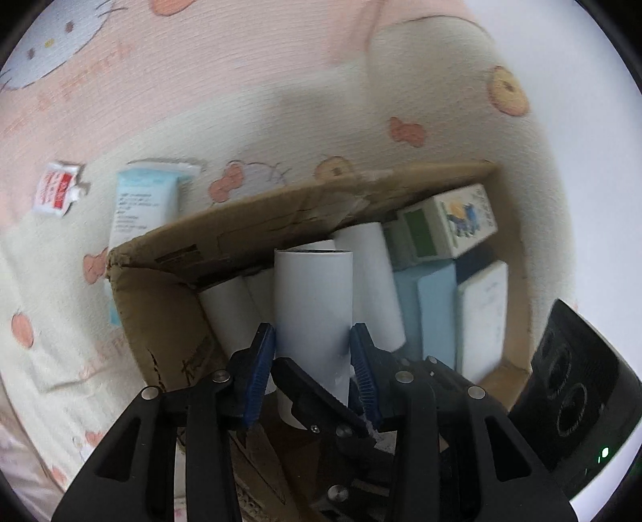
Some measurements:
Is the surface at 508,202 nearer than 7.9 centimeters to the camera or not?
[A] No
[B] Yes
[A]
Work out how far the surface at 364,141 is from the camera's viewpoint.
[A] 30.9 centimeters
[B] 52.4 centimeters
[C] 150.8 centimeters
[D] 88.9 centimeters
[A]
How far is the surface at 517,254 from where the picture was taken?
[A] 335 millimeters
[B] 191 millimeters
[B]
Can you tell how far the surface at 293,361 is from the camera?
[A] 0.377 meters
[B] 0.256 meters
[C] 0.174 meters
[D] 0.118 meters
[D]
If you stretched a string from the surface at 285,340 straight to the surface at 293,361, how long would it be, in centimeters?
1.2 centimeters
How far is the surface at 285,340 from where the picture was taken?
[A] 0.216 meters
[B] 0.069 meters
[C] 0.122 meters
[C]
